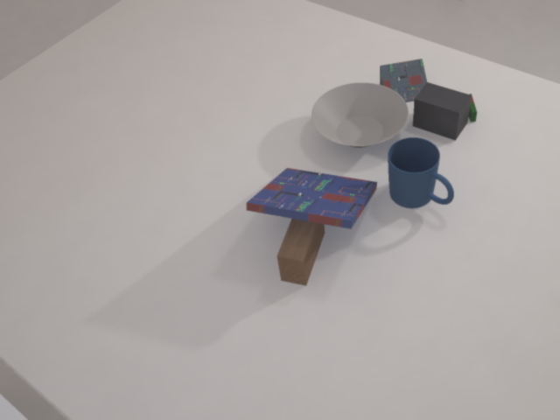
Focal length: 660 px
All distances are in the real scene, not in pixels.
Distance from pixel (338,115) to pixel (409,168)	19.4 centimetres
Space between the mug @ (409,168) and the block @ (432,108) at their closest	11.0 centimetres
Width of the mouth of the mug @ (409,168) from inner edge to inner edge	8.0 centimetres
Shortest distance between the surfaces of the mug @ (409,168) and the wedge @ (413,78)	19.3 centimetres
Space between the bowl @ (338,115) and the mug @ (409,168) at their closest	4.7 centimetres
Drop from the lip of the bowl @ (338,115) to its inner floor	4.4 centimetres
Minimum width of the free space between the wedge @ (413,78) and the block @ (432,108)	2.9 centimetres
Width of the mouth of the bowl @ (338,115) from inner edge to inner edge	17.2 centimetres
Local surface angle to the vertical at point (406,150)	2°
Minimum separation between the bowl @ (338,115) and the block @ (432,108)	1.2 centimetres
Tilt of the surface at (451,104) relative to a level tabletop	1°
